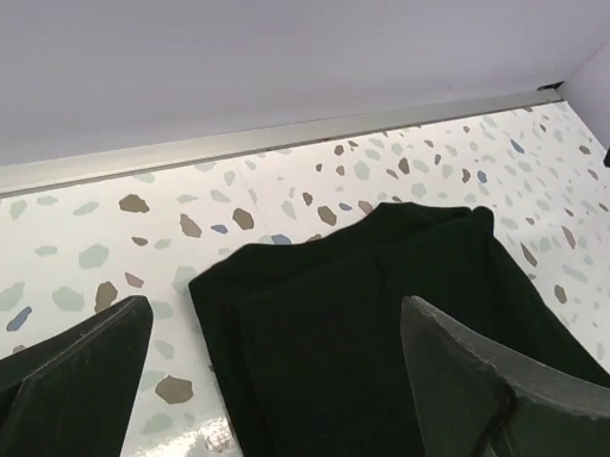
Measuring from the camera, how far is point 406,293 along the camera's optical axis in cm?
34.5

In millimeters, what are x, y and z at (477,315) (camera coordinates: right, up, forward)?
(135, -69, 365)

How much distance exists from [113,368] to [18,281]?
0.190 m

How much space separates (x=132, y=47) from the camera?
26.6 cm

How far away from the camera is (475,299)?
0.372 m

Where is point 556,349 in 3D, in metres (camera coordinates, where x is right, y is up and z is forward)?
(0.193, -0.092, 0.354)

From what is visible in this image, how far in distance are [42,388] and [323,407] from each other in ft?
0.753

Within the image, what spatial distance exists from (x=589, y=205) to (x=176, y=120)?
1.502 feet

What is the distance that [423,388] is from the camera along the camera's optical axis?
0.403 feet

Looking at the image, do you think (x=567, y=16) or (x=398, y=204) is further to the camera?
(x=567, y=16)

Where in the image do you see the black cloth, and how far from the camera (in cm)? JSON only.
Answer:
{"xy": [387, 333], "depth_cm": 32.7}

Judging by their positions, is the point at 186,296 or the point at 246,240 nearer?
the point at 186,296

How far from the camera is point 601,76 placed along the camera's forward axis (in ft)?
2.093

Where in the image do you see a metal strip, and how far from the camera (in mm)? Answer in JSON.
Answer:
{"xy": [221, 145], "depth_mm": 371}

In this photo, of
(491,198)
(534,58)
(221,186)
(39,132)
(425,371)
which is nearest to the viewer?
(425,371)

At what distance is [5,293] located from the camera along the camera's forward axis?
0.259 m

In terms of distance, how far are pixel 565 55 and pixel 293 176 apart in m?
0.445

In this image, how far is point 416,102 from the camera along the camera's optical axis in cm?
50.6

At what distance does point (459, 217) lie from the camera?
0.399m
